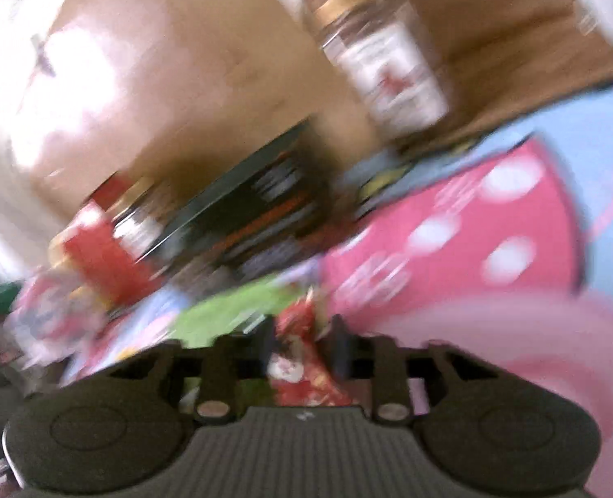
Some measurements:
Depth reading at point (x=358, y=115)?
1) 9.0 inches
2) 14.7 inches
2) 14.7 inches
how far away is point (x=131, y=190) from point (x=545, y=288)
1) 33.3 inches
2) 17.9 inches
2) 17.9 inches
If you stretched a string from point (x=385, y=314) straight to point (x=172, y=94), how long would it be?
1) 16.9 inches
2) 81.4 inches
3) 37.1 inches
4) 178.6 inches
1) 16.9 inches
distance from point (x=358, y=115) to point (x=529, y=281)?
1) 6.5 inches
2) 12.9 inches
2) 12.9 inches
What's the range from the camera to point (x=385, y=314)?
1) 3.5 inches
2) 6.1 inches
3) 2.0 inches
2) 6.1 inches
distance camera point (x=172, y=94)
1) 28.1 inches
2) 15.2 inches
2) 15.2 inches
